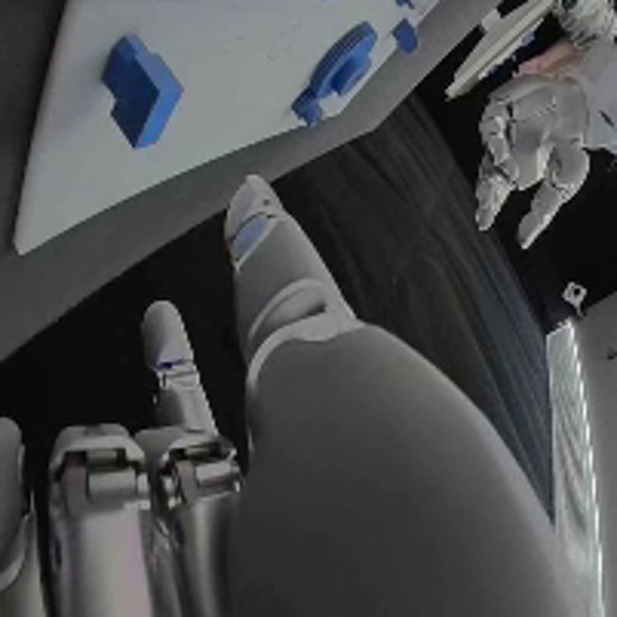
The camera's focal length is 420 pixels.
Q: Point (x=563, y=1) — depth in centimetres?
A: 127 cm.
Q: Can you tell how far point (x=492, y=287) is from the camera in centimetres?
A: 223 cm.
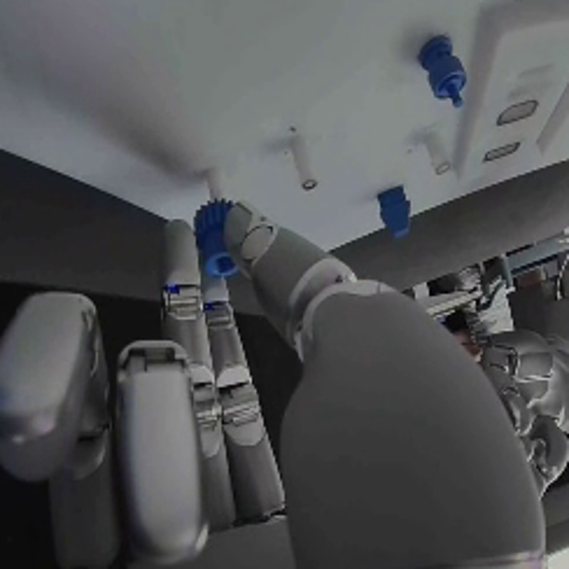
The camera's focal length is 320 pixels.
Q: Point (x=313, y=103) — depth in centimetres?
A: 12 cm.
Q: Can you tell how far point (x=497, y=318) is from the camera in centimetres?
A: 145 cm.
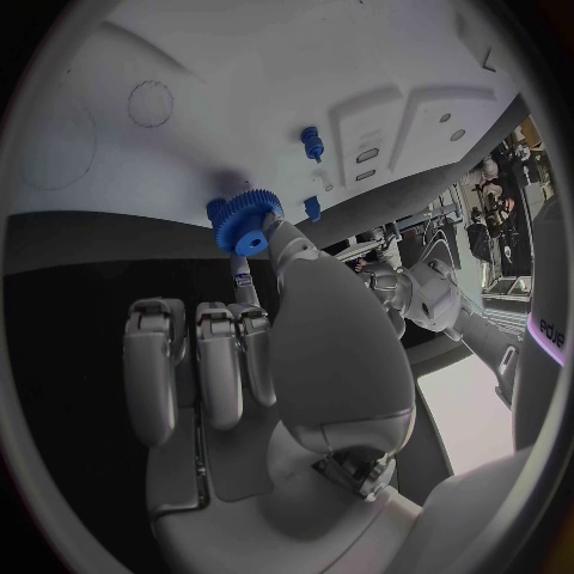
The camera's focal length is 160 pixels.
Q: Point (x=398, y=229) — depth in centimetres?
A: 104 cm.
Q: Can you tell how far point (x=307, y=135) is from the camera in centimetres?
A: 9 cm.
